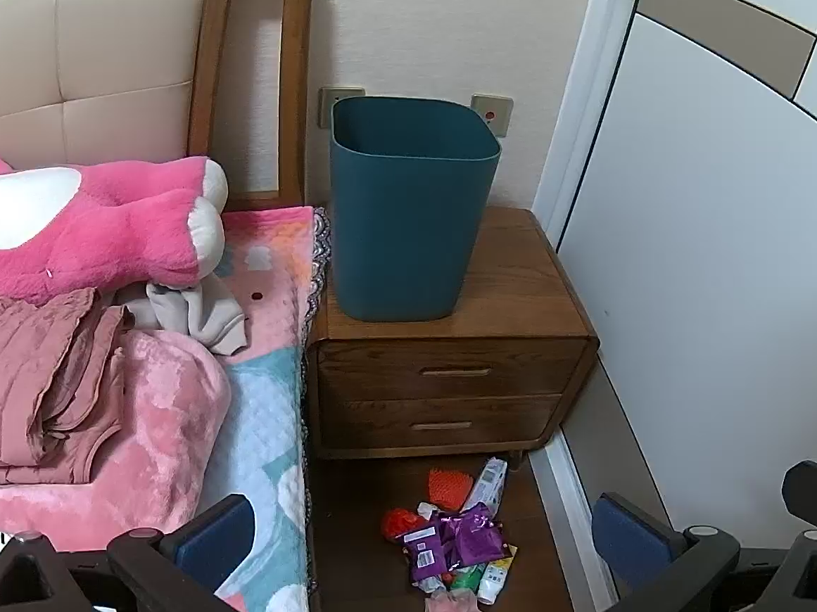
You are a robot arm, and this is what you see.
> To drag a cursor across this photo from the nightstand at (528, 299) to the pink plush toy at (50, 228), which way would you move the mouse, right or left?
left
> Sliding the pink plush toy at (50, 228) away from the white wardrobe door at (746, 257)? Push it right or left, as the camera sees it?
left
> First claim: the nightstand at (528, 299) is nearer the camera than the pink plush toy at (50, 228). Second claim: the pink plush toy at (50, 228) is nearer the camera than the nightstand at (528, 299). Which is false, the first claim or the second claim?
the first claim
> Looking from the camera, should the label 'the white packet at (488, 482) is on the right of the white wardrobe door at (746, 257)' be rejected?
yes
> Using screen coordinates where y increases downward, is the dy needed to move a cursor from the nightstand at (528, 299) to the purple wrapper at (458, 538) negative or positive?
positive
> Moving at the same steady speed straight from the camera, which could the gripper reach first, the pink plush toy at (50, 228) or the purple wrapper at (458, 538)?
the pink plush toy
